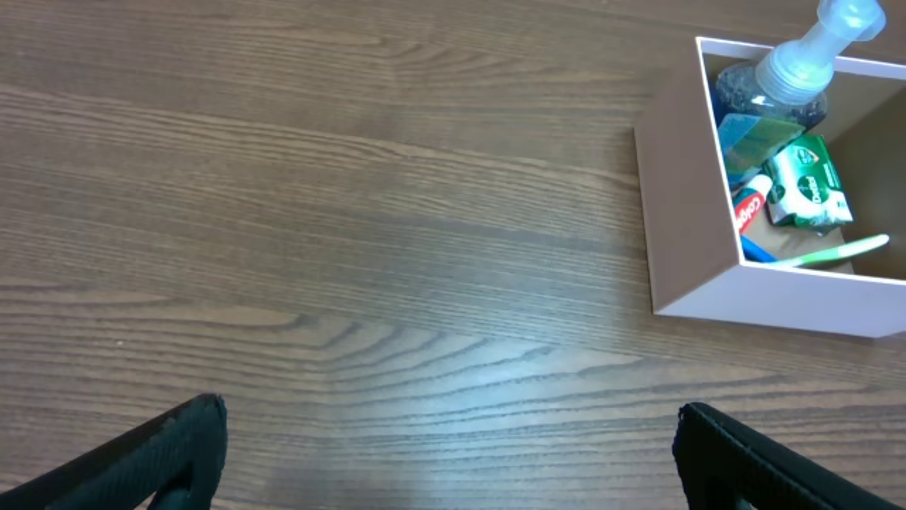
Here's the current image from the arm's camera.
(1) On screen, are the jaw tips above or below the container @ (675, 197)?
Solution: below
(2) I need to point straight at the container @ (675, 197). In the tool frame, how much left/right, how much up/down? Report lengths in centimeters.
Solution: right by 16.4 centimeters, then down by 3.8 centimeters
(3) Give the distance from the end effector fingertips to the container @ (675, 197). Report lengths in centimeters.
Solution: 30.4 centimeters
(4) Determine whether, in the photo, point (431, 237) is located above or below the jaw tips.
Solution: above
